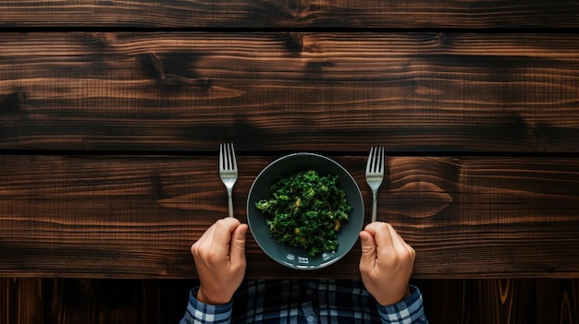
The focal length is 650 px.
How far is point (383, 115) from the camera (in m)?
1.00
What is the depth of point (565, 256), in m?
1.01
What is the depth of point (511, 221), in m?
1.01
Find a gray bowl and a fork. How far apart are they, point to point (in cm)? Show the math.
Gray bowl: at (265, 194), depth: about 98.4 cm
Fork: at (375, 174), depth: about 99.4 cm
Difference in the image plane: about 17.0 cm
Depth difference = 99.4 - 98.4 = 1.0 cm
Total distance = sqrt(difference in the image plane^2 + depth difference^2) = sqrt(17.0^2 + 1.0^2) = 17.0 cm
